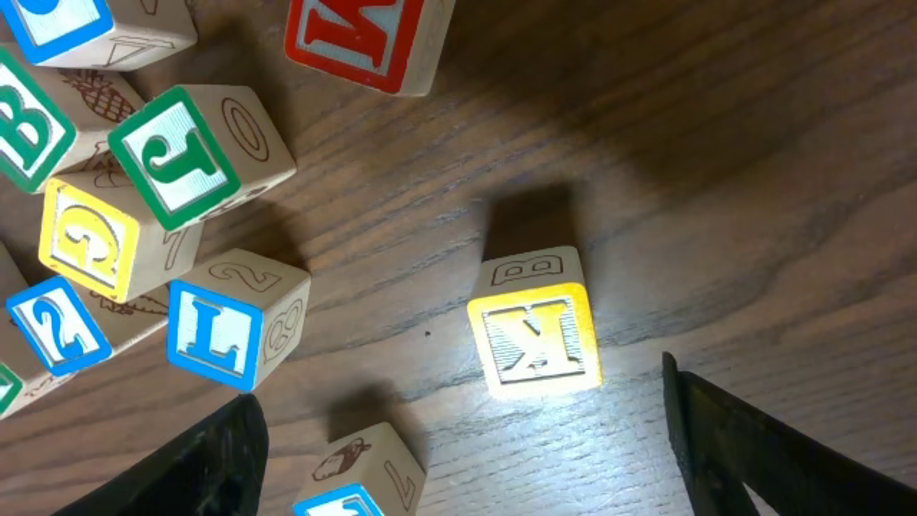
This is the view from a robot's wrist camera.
If an outpainting tool extended the scene outward past the wooden cube at (239, 298), away from the yellow cube at (530, 314), which border would grow, left or right?
left
Suppose a robot must pull the blue block at (46, 308), not push it, so it ends up further off-centre in the image. Which side of the blue block at (46, 308) should the gripper hold, right or left?
left
If a marble started at the blue-faced cube at (75, 33) and rolled straight toward the right edge of the photo, would it cross the photo's centre line?
yes
If the picture were rotated 270 degrees clockwise, would the yellow cube at (530, 314) appear above or below the blue-faced cube at (75, 33)?
above
If the blue block at (46, 308) were pushed directly away from the centre of the photo, which way would it move in the image, right or left?
left
